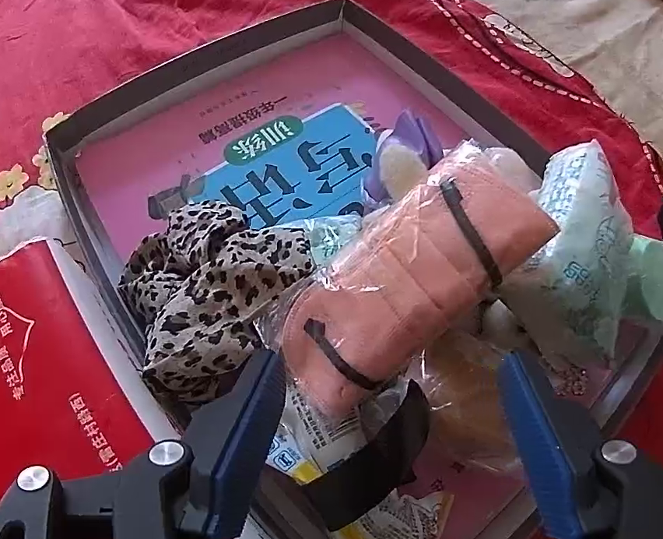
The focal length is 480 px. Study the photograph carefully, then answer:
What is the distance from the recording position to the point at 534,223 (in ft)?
0.424

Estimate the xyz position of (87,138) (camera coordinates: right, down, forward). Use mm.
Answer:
(-147, -74, 250)

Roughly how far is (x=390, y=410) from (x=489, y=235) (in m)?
0.063

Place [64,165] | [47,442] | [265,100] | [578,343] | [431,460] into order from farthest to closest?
[265,100] > [64,165] > [431,460] > [578,343] > [47,442]

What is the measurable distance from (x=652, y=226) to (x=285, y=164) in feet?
0.764

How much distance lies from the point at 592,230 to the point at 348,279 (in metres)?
0.084

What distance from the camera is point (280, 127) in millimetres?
277

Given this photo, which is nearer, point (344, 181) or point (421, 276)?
point (421, 276)

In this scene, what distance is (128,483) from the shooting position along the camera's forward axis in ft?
0.239

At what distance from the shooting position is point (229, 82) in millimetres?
288

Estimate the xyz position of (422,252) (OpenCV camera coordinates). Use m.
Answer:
(0.027, -0.005, 0.139)

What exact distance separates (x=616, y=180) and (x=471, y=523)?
0.232 metres

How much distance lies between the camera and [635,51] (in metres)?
0.356

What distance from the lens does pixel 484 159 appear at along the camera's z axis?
143 mm

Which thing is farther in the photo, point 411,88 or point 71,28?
point 71,28

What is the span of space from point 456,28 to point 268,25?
144 mm

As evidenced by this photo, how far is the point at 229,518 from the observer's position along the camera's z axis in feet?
0.251

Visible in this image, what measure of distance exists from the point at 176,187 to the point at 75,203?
5.8 centimetres

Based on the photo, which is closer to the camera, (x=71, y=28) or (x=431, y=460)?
(x=431, y=460)

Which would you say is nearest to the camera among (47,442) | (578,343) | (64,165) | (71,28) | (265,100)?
(47,442)

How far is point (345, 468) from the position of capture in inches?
5.61

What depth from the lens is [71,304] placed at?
0.465ft

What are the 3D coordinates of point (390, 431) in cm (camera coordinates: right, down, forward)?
(1.8, 5.2, 14.6)
